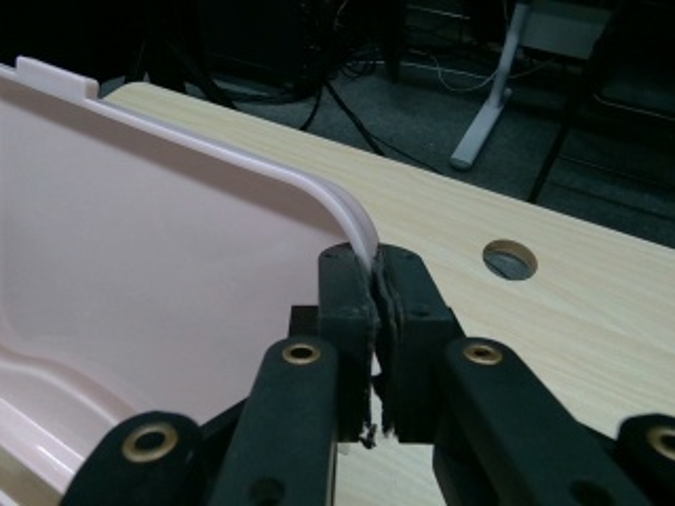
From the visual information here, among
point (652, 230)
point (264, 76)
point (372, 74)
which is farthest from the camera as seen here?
point (372, 74)

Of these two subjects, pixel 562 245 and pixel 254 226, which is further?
pixel 562 245

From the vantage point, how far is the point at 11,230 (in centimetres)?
19.5

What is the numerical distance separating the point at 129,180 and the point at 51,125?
1.66 inches

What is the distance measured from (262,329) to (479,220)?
0.35 metres

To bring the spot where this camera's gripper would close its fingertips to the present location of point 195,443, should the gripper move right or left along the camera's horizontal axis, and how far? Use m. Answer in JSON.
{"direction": "left", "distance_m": 0.024}

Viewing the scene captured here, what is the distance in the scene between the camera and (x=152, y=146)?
16.1cm

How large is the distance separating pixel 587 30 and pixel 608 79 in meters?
0.43

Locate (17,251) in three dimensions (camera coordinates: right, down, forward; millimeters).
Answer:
(-141, 0, 197)

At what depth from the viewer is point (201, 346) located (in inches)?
6.75

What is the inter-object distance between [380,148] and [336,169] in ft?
3.52

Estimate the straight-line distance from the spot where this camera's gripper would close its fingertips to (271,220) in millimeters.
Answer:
44

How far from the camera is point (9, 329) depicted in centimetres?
21.1

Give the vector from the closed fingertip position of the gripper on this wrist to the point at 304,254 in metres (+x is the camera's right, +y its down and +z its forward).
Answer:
(-0.016, -0.006, 0.027)

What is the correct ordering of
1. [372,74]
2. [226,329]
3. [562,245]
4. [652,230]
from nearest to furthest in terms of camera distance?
1. [226,329]
2. [562,245]
3. [652,230]
4. [372,74]

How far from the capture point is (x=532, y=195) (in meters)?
1.32

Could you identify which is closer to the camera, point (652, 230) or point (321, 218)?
point (321, 218)

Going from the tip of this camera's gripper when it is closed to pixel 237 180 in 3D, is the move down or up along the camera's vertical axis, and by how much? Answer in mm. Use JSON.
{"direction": "up", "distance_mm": 30}

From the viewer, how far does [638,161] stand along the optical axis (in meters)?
1.51

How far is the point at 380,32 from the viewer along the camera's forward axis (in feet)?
5.58

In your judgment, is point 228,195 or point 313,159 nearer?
point 228,195

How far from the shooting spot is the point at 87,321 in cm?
19.2

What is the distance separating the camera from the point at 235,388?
17.0cm

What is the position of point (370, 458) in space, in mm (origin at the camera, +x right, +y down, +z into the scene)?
(22, 141, 314)

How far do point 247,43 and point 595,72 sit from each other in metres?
1.08

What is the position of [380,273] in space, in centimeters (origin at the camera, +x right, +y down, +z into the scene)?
(0.9, 0.4, 9.7)

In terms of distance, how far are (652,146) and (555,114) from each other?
0.33 metres
